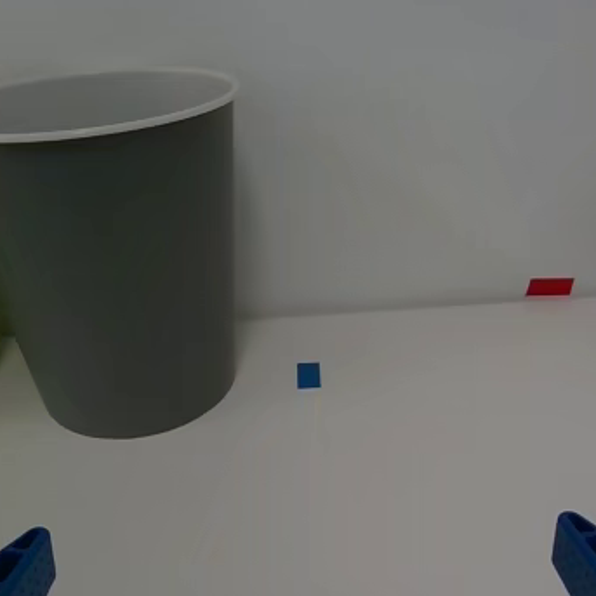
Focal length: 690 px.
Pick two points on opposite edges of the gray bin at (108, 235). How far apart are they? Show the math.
Real span ~ 28.2 cm
Edge pixels: (76, 77), (76, 430)
Span in the image = 430 - 77 = 353 px
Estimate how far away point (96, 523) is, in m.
0.445
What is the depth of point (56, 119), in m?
0.548
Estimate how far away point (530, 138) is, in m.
0.556
